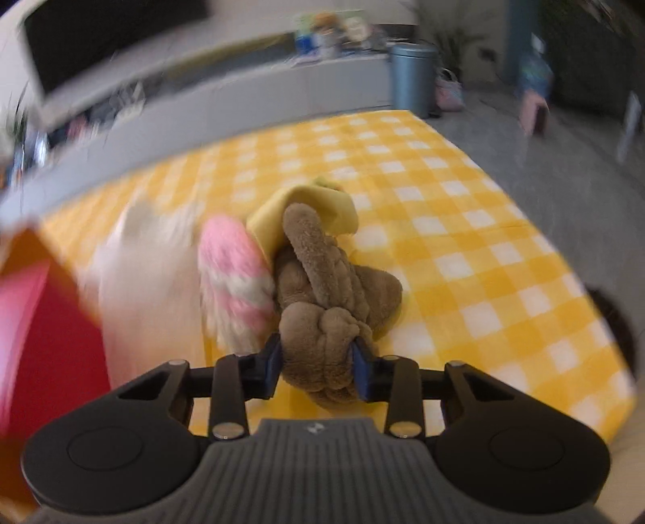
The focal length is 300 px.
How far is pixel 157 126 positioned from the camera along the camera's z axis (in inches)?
53.23

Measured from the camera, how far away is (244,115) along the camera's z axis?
1441mm

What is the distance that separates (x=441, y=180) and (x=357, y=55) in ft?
4.859

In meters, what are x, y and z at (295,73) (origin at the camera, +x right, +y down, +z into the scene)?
(-0.117, -1.026, 1.320)

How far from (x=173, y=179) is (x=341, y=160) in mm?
257

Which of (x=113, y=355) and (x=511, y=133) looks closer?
(x=113, y=355)

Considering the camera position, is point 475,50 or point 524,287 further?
point 475,50

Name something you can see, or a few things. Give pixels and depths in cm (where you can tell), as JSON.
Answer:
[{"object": "brown plush toy", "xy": [323, 290], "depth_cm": 13.7}, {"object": "yellow cloth", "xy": [315, 206]}, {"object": "crochet toy", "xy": [234, 282], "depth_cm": 18.0}]

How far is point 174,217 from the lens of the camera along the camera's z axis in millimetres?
266

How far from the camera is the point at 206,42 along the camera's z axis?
4.132 ft

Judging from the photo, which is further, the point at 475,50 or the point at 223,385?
the point at 475,50

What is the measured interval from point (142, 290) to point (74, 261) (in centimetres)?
23.3

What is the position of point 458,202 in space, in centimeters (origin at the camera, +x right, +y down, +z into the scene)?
(15.6, -7.7, 30.5)

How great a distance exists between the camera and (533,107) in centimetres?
112.1

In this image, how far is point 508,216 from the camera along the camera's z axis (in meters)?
0.284

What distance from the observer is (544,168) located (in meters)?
1.038

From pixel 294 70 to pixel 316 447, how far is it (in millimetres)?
1653

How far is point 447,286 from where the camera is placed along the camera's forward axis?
23.8cm
